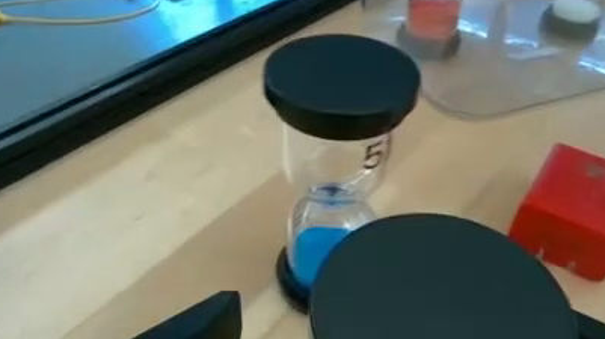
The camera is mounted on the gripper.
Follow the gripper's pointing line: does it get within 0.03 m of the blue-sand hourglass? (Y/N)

N

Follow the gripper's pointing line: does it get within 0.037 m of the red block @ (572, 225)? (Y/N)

N

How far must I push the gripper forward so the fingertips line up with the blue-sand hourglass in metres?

0.050 m

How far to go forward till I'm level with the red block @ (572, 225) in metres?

0.100 m

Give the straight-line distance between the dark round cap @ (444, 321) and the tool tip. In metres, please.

0.028 m

